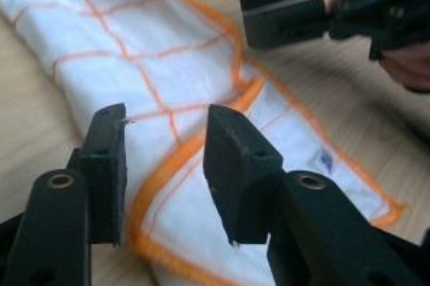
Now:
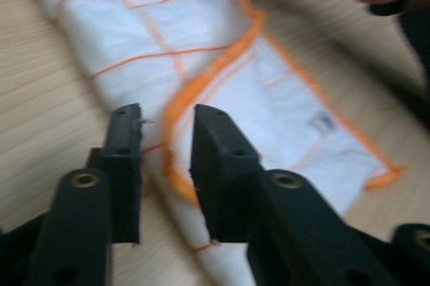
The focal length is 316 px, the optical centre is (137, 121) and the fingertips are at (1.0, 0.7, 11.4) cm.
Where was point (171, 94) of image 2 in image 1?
[163, 157]
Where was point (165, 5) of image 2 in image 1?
[163, 59]
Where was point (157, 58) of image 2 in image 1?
[153, 117]
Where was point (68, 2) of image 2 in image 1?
[63, 62]
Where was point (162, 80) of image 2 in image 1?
[157, 141]
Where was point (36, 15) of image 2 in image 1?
[34, 71]
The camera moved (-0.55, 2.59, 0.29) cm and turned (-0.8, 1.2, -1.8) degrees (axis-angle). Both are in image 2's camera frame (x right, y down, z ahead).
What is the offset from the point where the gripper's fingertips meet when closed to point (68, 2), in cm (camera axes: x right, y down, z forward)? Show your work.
Same point in image 1: (63, 62)
Lens distortion: small
Corrected for the turn = (63, 62) rotated by (0.8, -1.2, 1.8) degrees = (58, 55)
Shift in y = 55 - 2 = 53 px
Pixels from centre = 55 - 121 = -66 px
Depth = (focal length * move down - pixels from centre * move ahead) / shift = (316 * 2.59 - (-66) * 0.29) / 53 = (818.44 - (-19.14)) / 53 = 837.58 / 53 = 15.8 cm
Right of the camera = (x - centre x) * depth / focal length = (68 - 137) * 15.8 / 316 = -3.5 cm
Down from the camera = (y - centre y) * depth / focal length = (2 - 121) * 15.8 / 316 = -6.0 cm
Offset = (right, down, depth) - fingertips = (-3.5, -6.0, 15.8) - (1.0, 0.7, 11.4) = (-4.5, -6.7, 4.4) cm
Between the fingers? no
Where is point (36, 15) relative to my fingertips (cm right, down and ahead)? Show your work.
Same point in image 1: (34, 71)
Lens distortion: small
Corrected for the turn = (34, 71) rotated by (0.8, -1.2, 1.8) degrees = (28, 63)
Shift in y = 63 - 15 = 48 px
Pixels from centre = 63 - 121 = -58 px
Depth = (focal length * move down - pixels from centre * move ahead) / shift = (316 * 2.59 - (-58) * 0.29) / 48 = (818.44 - (-16.82)) / 48 = 835.26 / 48 = 17.4 cm
Right of the camera = (x - centre x) * depth / focal length = (36 - 137) * 17.4 / 316 = -5.6 cm
Down from the camera = (y - centre y) * depth / focal length = (15 - 121) * 17.4 / 316 = -5.8 cm
Offset = (right, down, depth) - fingertips = (-5.6, -5.8, 17.4) - (1.0, 0.7, 11.4) = (-6.6, -6.5, 6.0) cm
Between the fingers? no
